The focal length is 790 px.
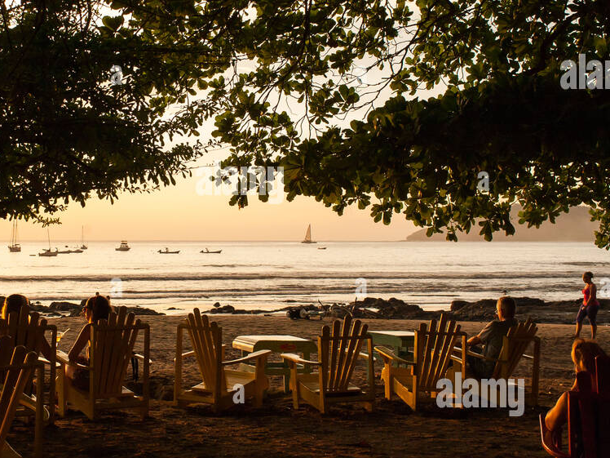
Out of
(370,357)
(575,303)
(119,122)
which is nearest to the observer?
(119,122)

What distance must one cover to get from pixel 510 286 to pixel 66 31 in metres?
54.4

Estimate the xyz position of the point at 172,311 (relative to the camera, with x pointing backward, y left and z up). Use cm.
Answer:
(-3585, 611, -380)

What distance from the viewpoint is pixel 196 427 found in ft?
26.8

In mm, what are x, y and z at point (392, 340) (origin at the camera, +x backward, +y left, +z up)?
(-11206, -1221, -1559)

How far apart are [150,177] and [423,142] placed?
3037 mm

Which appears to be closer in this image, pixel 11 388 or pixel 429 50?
pixel 11 388

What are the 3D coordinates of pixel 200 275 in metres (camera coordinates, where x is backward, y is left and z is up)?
(-65.66, 8.84, -3.91)

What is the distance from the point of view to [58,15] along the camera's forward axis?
7.25 metres

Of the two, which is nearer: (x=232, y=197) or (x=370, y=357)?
(x=232, y=197)

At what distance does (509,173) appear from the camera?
322 inches

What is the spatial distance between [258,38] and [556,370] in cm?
829

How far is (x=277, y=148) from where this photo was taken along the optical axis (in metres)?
8.50

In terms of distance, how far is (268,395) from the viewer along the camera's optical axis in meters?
10.2

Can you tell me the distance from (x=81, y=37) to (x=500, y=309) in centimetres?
570

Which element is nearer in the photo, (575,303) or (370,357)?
(370,357)

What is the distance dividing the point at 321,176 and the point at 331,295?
40375mm

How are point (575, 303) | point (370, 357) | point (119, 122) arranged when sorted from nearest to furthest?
point (119, 122), point (370, 357), point (575, 303)

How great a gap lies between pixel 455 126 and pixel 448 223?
322cm

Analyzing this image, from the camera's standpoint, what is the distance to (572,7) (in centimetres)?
857

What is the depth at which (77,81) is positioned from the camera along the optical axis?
7.18 meters

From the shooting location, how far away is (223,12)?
21.7ft

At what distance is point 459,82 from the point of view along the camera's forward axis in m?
9.57
